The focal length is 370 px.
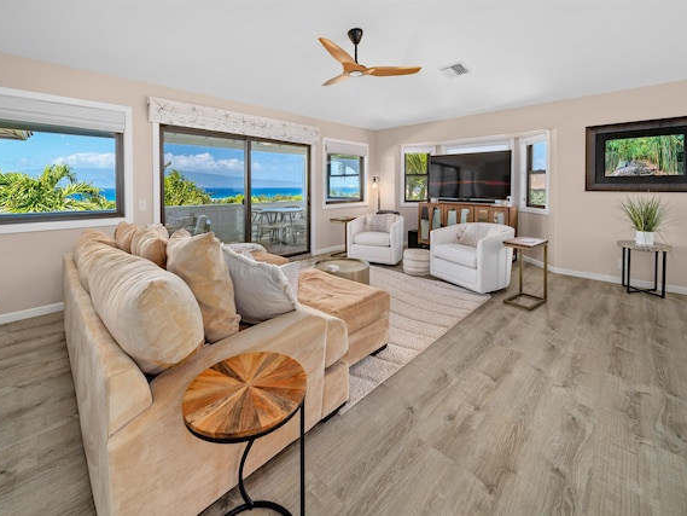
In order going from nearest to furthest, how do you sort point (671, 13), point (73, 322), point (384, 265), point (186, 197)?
point (73, 322)
point (671, 13)
point (186, 197)
point (384, 265)

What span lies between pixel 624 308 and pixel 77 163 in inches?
231

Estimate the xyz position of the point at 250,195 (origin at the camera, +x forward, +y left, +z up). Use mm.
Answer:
(5539, 1395, 940)

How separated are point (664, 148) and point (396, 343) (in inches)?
160

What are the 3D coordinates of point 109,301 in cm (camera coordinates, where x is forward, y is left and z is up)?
(134, 85, -16)

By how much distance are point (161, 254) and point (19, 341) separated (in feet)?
7.23

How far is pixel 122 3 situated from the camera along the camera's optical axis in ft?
9.80

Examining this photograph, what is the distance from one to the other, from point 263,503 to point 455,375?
1.48 m

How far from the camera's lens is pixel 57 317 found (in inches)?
141

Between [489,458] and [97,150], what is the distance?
4545 mm

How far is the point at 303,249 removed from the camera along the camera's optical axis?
653cm

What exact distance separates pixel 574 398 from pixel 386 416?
114 centimetres

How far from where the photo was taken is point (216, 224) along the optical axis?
5.23 metres

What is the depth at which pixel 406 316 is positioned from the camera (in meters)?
3.58

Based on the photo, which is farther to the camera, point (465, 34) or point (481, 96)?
point (481, 96)

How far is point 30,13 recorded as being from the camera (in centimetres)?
287

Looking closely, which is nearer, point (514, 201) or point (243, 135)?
point (243, 135)

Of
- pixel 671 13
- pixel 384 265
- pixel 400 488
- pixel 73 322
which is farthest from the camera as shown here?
pixel 384 265

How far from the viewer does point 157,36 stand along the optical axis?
11.3ft

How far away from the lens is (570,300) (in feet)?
13.4

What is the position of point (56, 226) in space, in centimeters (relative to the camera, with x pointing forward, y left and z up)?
(367, 286, 31)

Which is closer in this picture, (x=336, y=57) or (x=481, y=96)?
(x=336, y=57)

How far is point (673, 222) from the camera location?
433 centimetres
